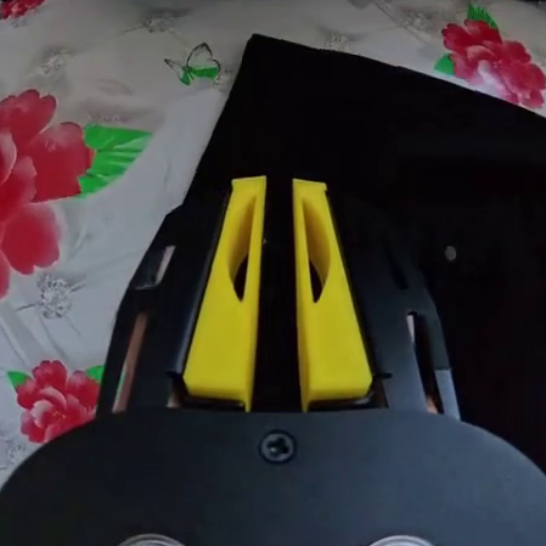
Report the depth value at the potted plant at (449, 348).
not in frame

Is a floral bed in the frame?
yes

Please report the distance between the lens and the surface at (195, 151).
29.4 cm

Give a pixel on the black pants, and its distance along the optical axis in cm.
(490, 218), 28.4 cm

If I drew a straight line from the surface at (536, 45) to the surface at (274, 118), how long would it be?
44.5 cm

